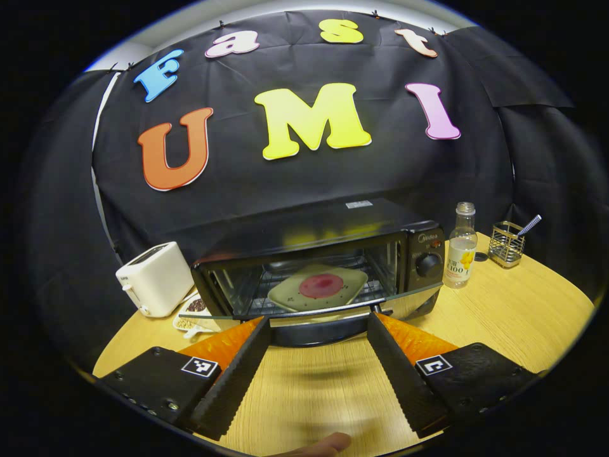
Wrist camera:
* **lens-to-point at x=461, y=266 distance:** 304 mm
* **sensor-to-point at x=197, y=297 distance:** 437 mm
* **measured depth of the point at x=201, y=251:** 610 mm
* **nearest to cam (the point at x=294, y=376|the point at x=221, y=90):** The point at x=294, y=376
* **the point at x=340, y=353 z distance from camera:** 249 mm
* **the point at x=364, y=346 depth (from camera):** 252 mm
